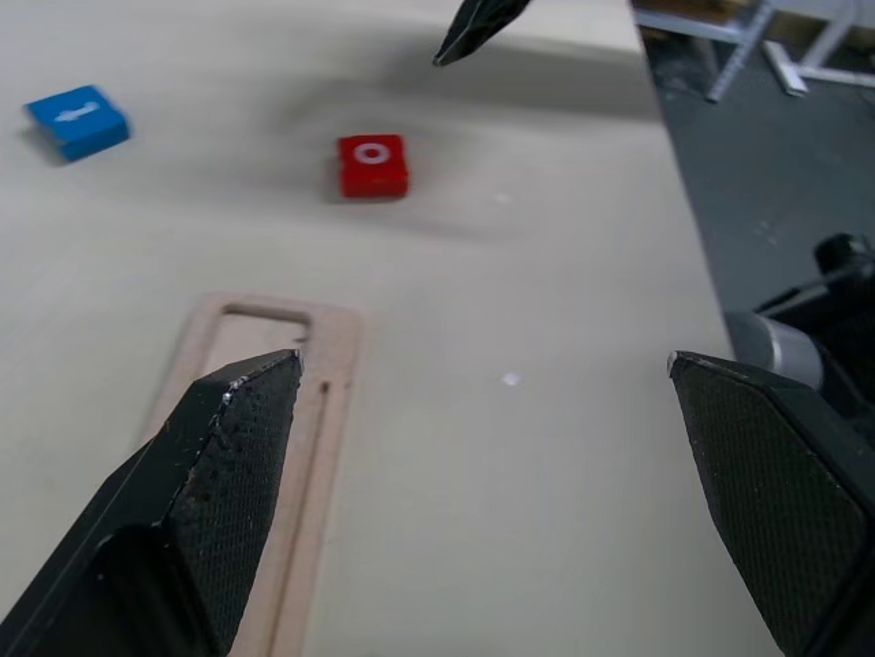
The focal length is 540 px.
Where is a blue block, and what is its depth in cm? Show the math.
Position in the image: (79, 119)
Opposite edges: (46, 134), (115, 108)
Size in the image = √((115 - 46)² + (134 - 108)²) = 74 px
Physical size ≈ 2.9 cm
Depth = focal length · physical size / size in the image = 540 · 2.9 / 74 = 21.2 cm
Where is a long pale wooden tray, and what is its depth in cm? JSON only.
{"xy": [233, 327], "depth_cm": 18.9}
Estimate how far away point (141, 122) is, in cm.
23.9
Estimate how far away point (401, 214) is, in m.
0.231
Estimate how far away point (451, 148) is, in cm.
25.7
